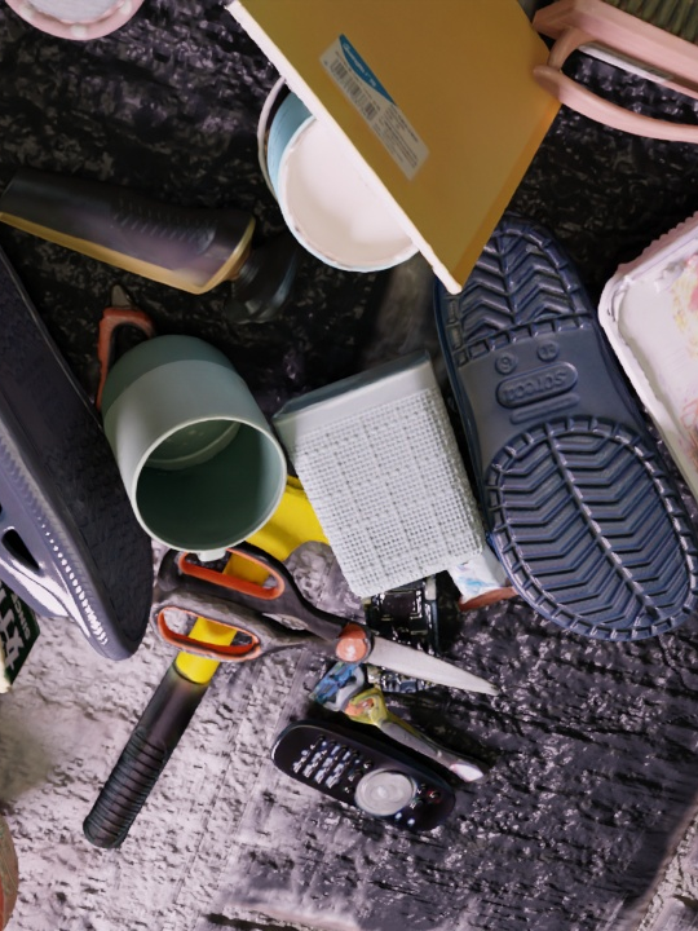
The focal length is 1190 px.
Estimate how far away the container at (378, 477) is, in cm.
66.4
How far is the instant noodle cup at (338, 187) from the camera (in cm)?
59.0
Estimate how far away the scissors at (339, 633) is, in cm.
72.1
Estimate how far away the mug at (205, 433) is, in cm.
65.2
